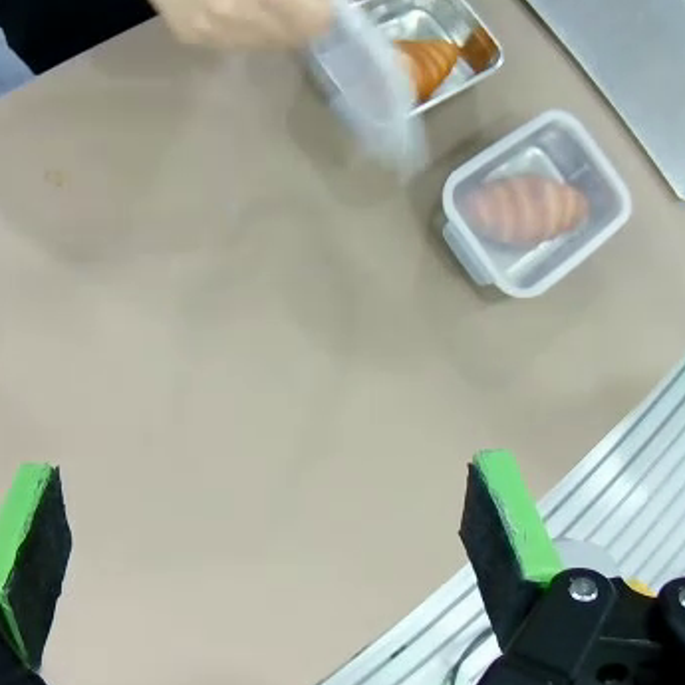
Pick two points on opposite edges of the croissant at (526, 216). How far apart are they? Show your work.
Physical span ≈ 6.8 cm
Edges: (526, 175), (526, 245)
Span in the image = 245 - 175 = 70 px
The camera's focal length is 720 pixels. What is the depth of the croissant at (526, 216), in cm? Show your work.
Depth = focal length · physical span / span in the image = 720 · 6.8 / 70 = 69.9 cm
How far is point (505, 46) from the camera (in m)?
0.752
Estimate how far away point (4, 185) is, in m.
0.616
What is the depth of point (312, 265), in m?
0.644
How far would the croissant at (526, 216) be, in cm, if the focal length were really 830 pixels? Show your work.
Depth = focal length · physical span / span in the image = 830 · 6.8 / 70 = 80.6 cm
